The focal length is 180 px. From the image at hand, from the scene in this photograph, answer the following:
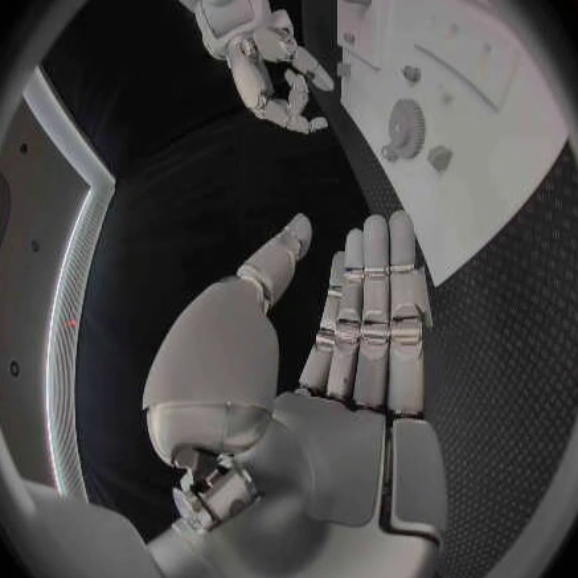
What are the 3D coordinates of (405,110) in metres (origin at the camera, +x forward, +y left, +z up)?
(0.145, -0.135, 0.166)

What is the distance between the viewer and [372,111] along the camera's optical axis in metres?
0.233

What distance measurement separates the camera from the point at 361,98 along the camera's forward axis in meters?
0.248

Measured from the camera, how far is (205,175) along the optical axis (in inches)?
40.27

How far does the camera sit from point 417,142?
0.152m

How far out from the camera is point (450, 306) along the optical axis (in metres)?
0.163

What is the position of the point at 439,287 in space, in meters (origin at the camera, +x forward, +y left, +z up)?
(0.180, -0.188, 0.002)

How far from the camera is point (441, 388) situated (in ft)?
0.597

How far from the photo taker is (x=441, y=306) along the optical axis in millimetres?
180

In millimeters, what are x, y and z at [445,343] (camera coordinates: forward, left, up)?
(176, -198, -55)

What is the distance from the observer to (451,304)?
0.160m

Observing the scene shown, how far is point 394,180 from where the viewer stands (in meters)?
0.233
